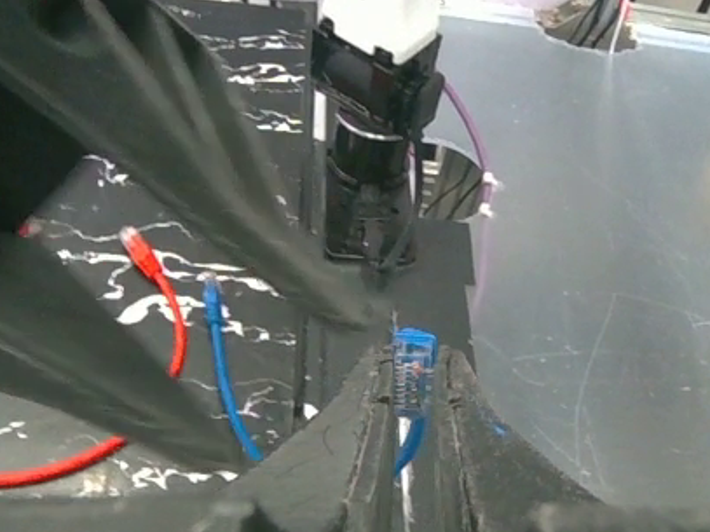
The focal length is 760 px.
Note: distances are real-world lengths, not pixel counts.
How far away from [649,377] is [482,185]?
0.210m

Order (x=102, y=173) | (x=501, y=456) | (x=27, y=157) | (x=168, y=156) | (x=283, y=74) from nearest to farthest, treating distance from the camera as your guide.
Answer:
(x=501, y=456) < (x=168, y=156) < (x=27, y=157) < (x=102, y=173) < (x=283, y=74)

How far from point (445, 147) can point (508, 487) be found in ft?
1.964

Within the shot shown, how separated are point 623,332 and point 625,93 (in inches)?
12.29

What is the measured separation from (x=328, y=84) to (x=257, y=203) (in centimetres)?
39.3

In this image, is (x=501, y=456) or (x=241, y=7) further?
(x=241, y=7)

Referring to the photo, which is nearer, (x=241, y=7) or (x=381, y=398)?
(x=381, y=398)

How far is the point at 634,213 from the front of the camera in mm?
646

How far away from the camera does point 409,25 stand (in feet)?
1.547

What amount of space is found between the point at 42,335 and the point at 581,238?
1.758ft

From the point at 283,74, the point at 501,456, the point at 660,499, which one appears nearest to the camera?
the point at 501,456

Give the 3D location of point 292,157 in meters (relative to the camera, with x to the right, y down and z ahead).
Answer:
(-0.050, -0.090, 0.634)

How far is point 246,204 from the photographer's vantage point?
0.146 m

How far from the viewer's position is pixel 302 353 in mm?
514

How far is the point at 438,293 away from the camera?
1.834 feet

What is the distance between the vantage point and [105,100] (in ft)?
0.416

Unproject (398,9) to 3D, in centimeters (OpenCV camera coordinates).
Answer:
(2.7, -15.5, 45.8)

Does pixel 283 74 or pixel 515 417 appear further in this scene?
pixel 283 74

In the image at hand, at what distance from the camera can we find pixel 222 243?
0.141m

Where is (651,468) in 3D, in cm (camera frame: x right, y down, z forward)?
(19.9, 13.6, 48.7)

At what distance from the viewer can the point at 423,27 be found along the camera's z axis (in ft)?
1.577

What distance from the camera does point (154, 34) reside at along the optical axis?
0.518 ft

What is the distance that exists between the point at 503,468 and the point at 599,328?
505 millimetres
